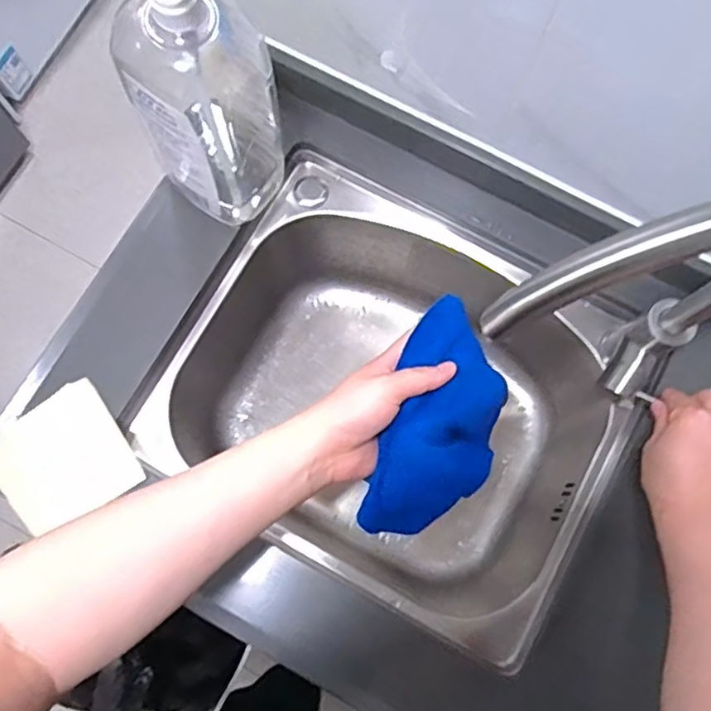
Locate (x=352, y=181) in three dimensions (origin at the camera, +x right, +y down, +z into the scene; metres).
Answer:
(-0.004, -0.209, 0.766)

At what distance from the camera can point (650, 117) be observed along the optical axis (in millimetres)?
903

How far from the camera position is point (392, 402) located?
1.446ft

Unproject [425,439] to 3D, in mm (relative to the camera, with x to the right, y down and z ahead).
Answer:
(51, 61, 458)

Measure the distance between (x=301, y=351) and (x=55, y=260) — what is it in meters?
1.13

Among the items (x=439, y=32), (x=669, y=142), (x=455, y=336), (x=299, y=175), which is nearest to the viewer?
(x=455, y=336)

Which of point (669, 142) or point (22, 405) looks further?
point (669, 142)

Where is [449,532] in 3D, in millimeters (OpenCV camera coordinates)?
(120, 226, 794)

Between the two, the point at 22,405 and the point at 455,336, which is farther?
the point at 22,405

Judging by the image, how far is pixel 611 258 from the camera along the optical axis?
0.32m

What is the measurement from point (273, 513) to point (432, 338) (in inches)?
7.00

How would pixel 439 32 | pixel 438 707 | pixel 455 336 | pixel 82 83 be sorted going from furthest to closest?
pixel 82 83, pixel 439 32, pixel 438 707, pixel 455 336

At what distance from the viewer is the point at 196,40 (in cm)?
47.2

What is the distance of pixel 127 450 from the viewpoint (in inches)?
24.52

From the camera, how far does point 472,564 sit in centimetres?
76.4

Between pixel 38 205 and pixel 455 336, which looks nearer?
pixel 455 336

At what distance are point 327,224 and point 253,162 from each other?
0.14 metres

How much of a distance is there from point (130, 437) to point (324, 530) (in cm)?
27.4

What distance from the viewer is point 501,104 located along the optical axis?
89.3 cm

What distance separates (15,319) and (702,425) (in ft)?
5.55

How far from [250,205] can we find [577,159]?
1.791 feet

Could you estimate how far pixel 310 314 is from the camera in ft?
2.82

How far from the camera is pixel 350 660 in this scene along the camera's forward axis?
2.008ft
